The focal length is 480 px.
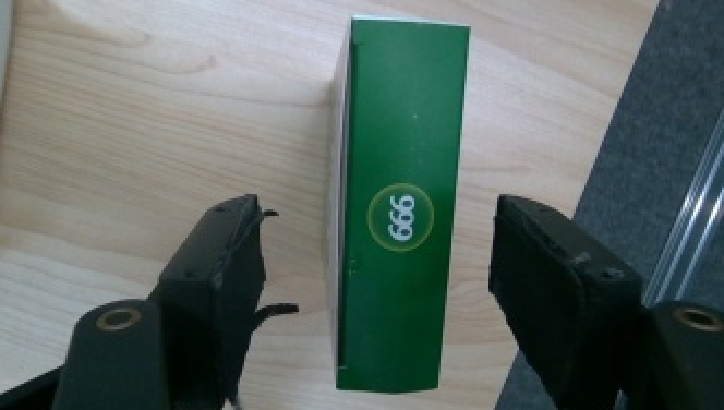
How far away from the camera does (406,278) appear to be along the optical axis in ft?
0.387

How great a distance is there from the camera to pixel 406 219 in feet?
0.379

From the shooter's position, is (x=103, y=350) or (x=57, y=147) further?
(x=57, y=147)

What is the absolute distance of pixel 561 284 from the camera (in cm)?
7.7

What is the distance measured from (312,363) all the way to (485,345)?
0.101 metres

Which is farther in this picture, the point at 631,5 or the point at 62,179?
the point at 631,5

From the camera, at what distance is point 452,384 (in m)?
0.284

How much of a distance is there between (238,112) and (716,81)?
1109 millimetres

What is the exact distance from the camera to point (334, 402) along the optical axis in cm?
27.5

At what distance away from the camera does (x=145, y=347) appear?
61mm

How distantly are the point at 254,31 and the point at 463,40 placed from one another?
0.510 feet

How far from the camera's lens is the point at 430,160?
11.4cm

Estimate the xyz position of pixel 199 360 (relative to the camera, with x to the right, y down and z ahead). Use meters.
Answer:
(-0.026, 0.025, 0.073)

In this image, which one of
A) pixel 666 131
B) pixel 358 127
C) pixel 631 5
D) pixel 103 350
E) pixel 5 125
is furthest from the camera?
pixel 666 131

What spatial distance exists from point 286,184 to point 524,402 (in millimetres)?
1016

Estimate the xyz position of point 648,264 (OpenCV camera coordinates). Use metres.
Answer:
(0.618, 0.129, 1.049)

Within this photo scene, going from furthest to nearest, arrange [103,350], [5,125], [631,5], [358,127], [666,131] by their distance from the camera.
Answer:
[666,131]
[631,5]
[5,125]
[358,127]
[103,350]

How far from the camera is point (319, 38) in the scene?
241mm

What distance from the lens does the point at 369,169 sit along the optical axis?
113 millimetres

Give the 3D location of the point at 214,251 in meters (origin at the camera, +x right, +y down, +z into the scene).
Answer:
(-0.025, 0.008, 0.078)

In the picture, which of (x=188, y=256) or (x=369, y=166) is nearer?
(x=188, y=256)

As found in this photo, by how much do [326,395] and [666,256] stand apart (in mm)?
1030

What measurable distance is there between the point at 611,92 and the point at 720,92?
96.1cm
